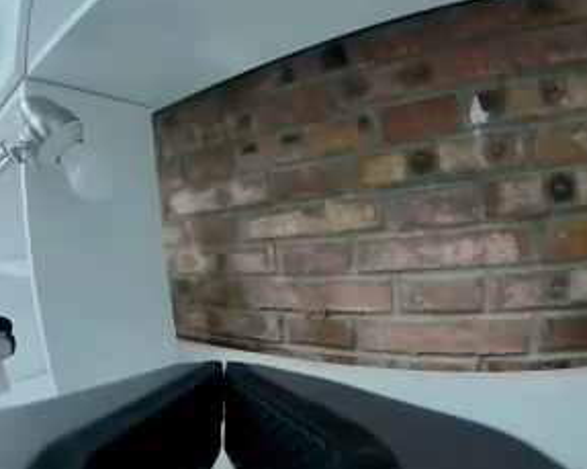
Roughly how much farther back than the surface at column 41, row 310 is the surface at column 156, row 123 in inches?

11.2in

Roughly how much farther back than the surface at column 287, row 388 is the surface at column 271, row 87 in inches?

14.8in

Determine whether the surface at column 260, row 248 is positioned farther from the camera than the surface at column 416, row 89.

yes

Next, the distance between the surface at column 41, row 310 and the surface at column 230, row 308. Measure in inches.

12.4in

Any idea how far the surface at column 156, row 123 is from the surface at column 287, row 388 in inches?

24.5in

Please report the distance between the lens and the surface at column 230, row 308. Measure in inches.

21.4in

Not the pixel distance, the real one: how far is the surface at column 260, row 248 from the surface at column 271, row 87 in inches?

10.4in

